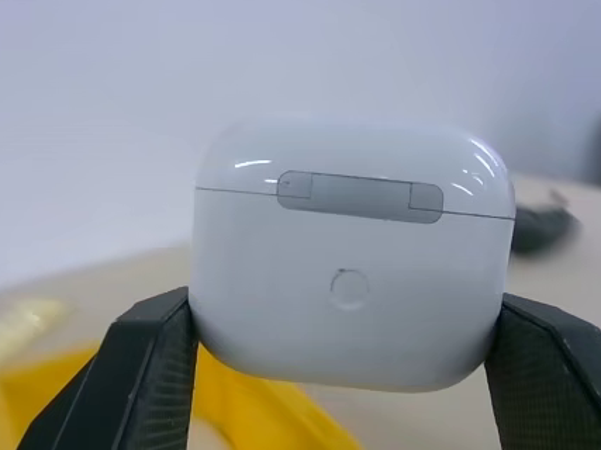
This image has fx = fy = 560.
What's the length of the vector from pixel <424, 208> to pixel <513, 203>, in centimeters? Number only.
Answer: 1.4
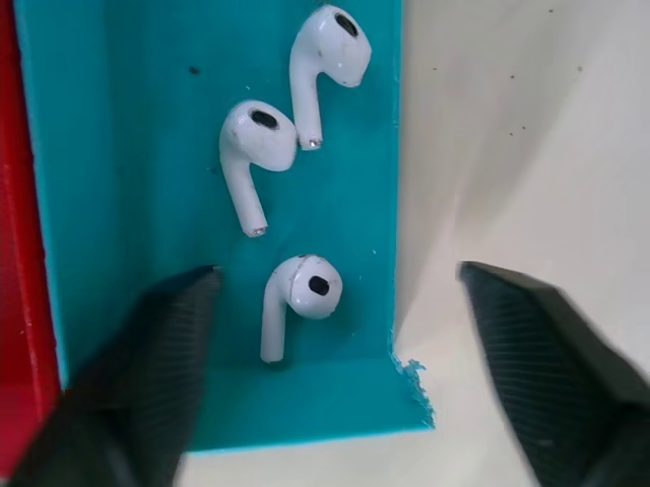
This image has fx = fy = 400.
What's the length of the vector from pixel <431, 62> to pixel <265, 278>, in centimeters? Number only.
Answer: 7.8
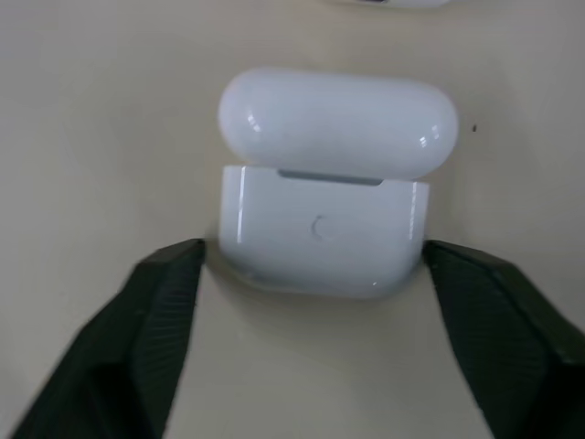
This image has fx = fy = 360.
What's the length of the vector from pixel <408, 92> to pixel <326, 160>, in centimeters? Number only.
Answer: 2.3
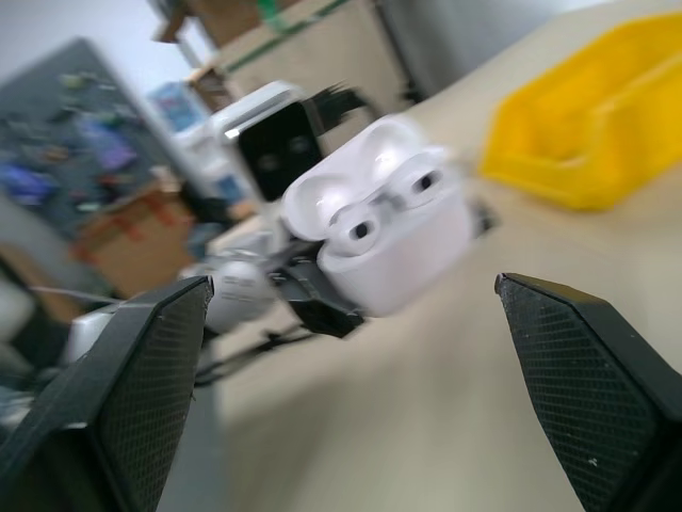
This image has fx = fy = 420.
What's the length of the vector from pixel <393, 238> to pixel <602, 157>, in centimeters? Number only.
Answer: 22.2
